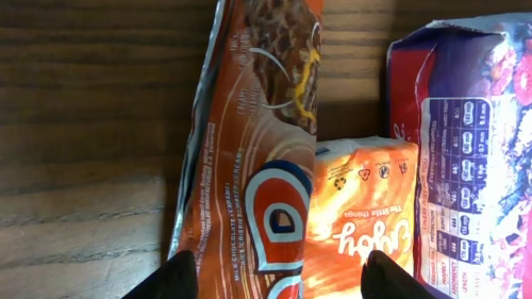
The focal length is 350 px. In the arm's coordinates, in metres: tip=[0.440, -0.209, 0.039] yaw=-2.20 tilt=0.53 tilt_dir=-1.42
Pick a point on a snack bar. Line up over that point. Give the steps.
Snack bar: pixel (256, 169)
Spot straight below the gripper: (263, 255)
Offset right in the image ≈ -0.002 m
Offset up in the image ≈ 0.026 m
Image right, in the arm's axes = (cos(yaw), sin(yaw)) = (cos(-2.20), sin(-2.20)) = (-0.589, -0.808)
Image up, in the arm's axes = (-sin(yaw), cos(yaw)) = (0.808, -0.589)
Move = offset right × image right + offset up × image up = -0.002 × (-0.589, -0.808) + 0.026 × (0.808, -0.589) = (0.022, -0.014) m
New position = tip + move = (0.440, -0.209) + (0.022, -0.014) = (0.462, -0.223) m
Distance to move = √(0.022² + (-0.014)²) = 0.026 m
Already lined up (within 0.02 m)? 0.026 ≥ 0.02, so no
